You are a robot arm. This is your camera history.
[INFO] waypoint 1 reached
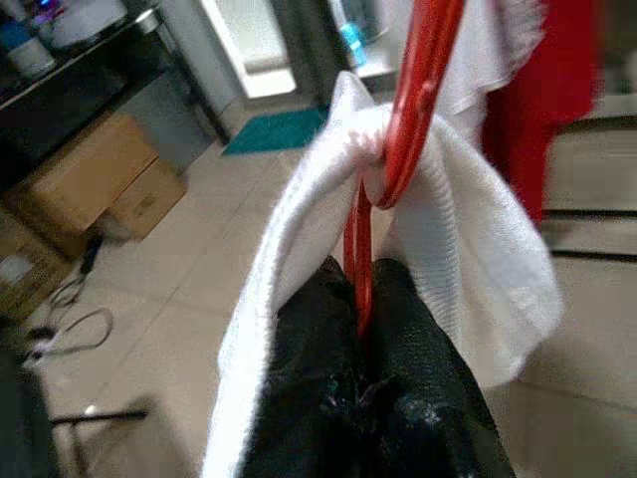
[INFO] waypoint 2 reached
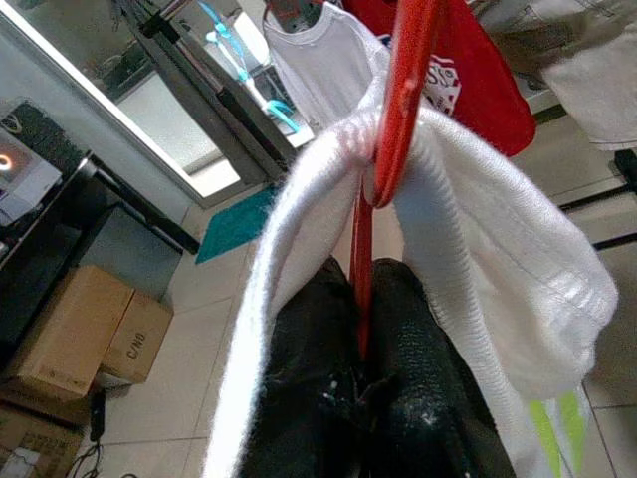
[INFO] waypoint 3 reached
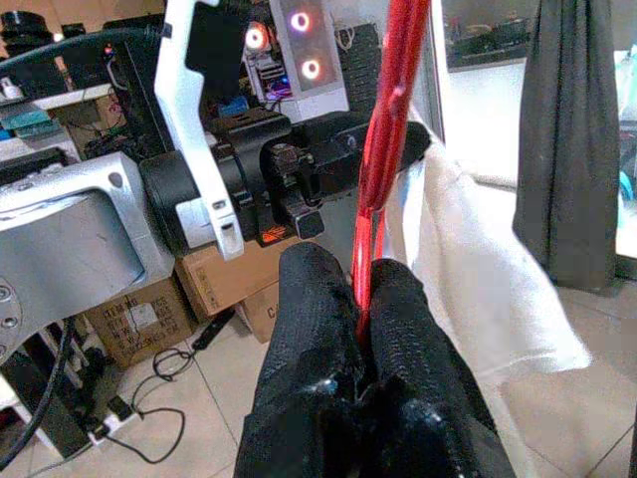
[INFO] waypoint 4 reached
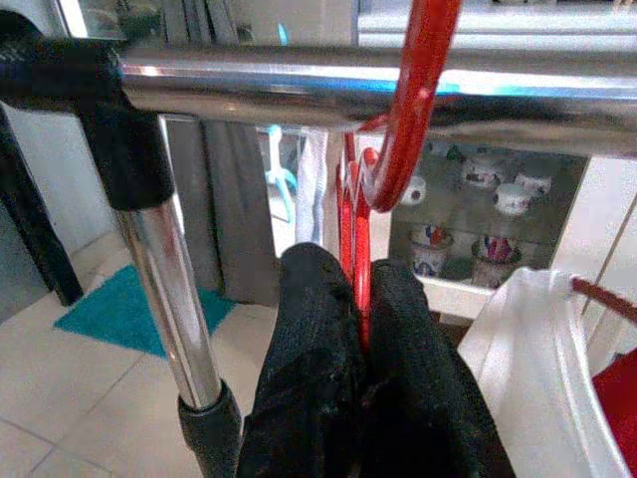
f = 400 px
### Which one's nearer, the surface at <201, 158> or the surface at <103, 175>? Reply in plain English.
Of the surface at <201, 158> and the surface at <103, 175>, the camera is closer to the surface at <103, 175>.

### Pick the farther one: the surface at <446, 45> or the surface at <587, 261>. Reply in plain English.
Of the two, the surface at <446, 45> and the surface at <587, 261>, the farther is the surface at <587, 261>.

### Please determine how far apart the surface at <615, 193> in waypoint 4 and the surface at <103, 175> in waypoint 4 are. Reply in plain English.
distance from the surface at <615, 193> in waypoint 4 to the surface at <103, 175> in waypoint 4 is roughly 58.0 centimetres

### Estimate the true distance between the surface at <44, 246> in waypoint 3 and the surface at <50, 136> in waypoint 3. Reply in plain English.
The surface at <50, 136> in waypoint 3 lies at a distance from the surface at <44, 246> in waypoint 3 of about 156.4 centimetres.

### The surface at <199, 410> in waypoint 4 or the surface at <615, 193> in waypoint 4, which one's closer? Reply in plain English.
The nearer to the camera, of the surface at <615, 193> in waypoint 4 and the surface at <199, 410> in waypoint 4, is the surface at <199, 410> in waypoint 4.

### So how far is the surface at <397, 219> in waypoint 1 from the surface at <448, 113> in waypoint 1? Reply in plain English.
Measured in 3D, the distance from the surface at <397, 219> in waypoint 1 to the surface at <448, 113> in waypoint 1 is 74.0 centimetres.

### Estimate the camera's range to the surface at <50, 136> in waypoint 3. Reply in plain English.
From the lens, the surface at <50, 136> in waypoint 3 is about 141.1 centimetres away.

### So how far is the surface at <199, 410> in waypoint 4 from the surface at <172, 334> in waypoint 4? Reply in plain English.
Measured point to point, the surface at <199, 410> in waypoint 4 and the surface at <172, 334> in waypoint 4 are 5.0 centimetres apart.

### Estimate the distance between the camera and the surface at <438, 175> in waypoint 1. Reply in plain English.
The surface at <438, 175> in waypoint 1 sits 7.4 centimetres from the camera.

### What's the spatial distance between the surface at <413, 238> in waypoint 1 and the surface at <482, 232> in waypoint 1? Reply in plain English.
distance from the surface at <413, 238> in waypoint 1 to the surface at <482, 232> in waypoint 1 is roughly 1.9 centimetres

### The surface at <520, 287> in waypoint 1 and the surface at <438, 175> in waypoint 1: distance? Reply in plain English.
Measured in 3D, the distance from the surface at <520, 287> in waypoint 1 to the surface at <438, 175> in waypoint 1 is 5.0 centimetres.

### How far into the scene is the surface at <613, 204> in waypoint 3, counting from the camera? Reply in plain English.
The surface at <613, 204> in waypoint 3 appears at a camera distance of 107.7 centimetres.

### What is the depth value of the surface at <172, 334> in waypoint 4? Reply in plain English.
The estimated depth of the surface at <172, 334> in waypoint 4 from the camera is 17.3 centimetres.

